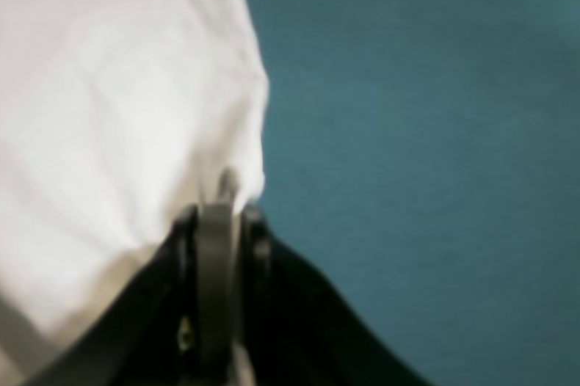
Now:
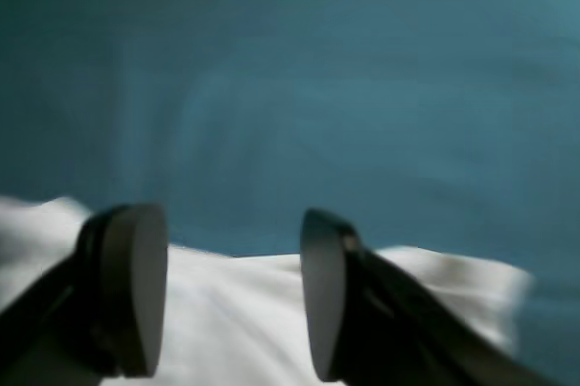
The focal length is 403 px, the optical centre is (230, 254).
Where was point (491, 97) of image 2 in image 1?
[529, 133]
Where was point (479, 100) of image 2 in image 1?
[503, 136]
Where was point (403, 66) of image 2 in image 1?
[357, 41]
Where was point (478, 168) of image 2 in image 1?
[462, 306]
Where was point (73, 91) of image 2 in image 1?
out of view
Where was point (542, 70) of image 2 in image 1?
out of view
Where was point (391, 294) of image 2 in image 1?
on the gripper
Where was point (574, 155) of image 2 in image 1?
out of view
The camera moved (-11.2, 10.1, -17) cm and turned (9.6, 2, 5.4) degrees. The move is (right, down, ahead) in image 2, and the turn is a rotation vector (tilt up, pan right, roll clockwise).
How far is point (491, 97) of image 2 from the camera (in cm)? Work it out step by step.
In image 1: (529, 133)
Lens distortion: small
Corrected for the turn = (529, 133) rotated by (-9.6, -2, -5.4) degrees = (488, 181)
Disparity in y = 181 - 97 = 84 px
Pixels from centre = 181 - 254 = -73 px
Depth = (focal length * move down - pixels from centre * move ahead) / disparity = (403 * 10.1 - (-73) * (-17)) / 84 = (4070.3 - 1241) / 84 = 2829.3 / 84 = 33.7 cm
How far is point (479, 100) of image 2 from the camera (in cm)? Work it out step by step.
In image 1: (503, 136)
Lens distortion: small
Corrected for the turn = (503, 136) rotated by (-9.6, -2, -5.4) degrees = (465, 185)
Disparity in y = 185 - 100 = 85 px
Pixels from centre = 185 - 254 = -69 px
Depth = (focal length * move down - pixels from centre * move ahead) / disparity = (403 * 10.1 - (-69) * (-17)) / 85 = (4070.3 - 1173) / 85 = 2897.3 / 85 = 34.1 cm
